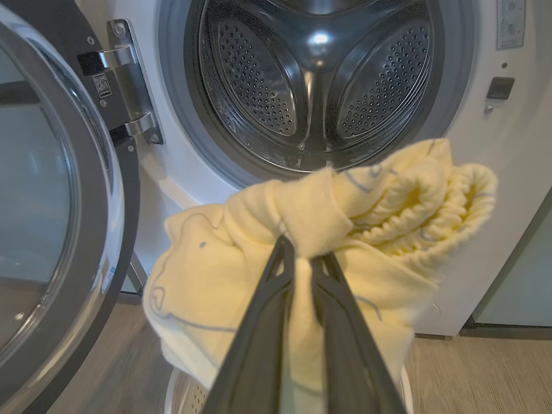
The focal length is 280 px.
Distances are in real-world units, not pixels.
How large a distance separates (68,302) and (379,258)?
268 mm

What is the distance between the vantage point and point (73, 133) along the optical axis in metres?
0.221

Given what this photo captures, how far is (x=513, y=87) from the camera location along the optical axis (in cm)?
26.4

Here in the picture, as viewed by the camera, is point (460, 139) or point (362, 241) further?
point (460, 139)

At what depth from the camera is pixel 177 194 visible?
42.2 centimetres

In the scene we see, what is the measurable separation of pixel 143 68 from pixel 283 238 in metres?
0.322

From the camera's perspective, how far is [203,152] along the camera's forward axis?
0.383 meters

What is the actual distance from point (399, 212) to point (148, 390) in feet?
1.989

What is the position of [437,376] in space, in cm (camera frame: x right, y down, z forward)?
(29.4, 31.1, 49.3)

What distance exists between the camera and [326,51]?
32.1cm

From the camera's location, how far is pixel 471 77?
0.268 meters

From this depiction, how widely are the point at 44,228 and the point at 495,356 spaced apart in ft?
2.407

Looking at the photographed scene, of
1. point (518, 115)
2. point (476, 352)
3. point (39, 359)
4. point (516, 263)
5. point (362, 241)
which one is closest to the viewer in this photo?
point (362, 241)

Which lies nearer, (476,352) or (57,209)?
(57,209)

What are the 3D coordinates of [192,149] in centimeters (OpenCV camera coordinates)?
(-10.9, -7.6, 38.4)

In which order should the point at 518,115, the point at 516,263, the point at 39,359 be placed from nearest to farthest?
the point at 39,359 → the point at 518,115 → the point at 516,263

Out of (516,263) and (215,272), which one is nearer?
(215,272)

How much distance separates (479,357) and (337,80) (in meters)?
0.573

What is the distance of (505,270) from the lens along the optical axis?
0.394 metres

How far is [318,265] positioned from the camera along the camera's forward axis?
0.297 feet

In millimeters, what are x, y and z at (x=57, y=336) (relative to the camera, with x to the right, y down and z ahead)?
(-164, 97, 224)

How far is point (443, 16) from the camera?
0.242m

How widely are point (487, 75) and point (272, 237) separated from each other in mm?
306
